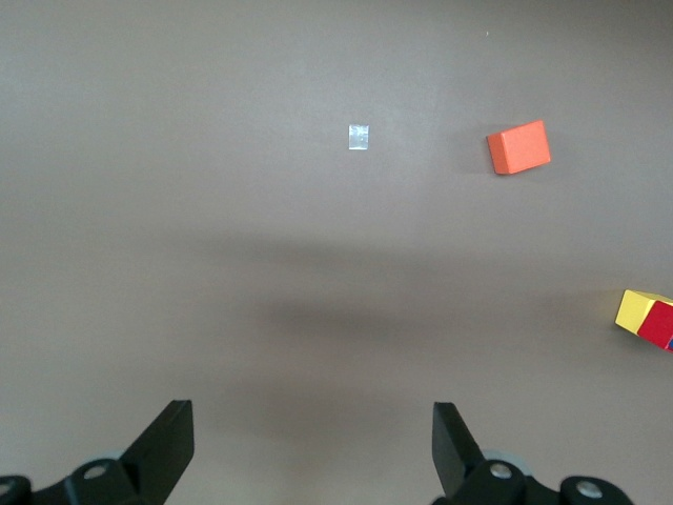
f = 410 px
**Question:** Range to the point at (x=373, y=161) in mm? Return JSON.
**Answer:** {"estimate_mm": 520}

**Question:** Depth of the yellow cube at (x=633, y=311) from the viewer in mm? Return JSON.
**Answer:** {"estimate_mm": 525}

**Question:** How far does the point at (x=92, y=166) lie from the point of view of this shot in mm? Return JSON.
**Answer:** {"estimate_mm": 529}

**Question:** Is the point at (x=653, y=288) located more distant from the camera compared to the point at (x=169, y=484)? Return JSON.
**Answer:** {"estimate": true}

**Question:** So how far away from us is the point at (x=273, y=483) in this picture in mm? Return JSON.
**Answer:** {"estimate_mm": 624}

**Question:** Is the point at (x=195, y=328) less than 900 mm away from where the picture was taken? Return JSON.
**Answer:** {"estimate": true}

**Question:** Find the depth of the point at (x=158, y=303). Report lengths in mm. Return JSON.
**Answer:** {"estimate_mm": 566}

